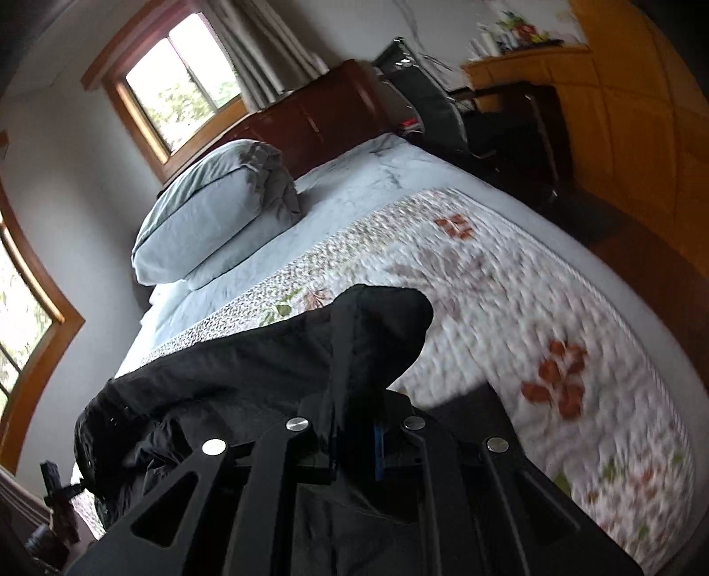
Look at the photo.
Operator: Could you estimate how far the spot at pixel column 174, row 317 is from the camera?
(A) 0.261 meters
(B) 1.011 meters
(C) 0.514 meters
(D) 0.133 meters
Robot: (B)
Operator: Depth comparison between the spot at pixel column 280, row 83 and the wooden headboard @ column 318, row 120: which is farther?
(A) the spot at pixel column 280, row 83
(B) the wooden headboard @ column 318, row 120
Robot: (B)
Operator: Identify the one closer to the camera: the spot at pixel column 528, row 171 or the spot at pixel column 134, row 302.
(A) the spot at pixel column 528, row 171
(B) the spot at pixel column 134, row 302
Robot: (A)
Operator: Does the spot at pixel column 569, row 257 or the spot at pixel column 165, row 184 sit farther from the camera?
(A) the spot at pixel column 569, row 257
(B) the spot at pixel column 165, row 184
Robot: (B)
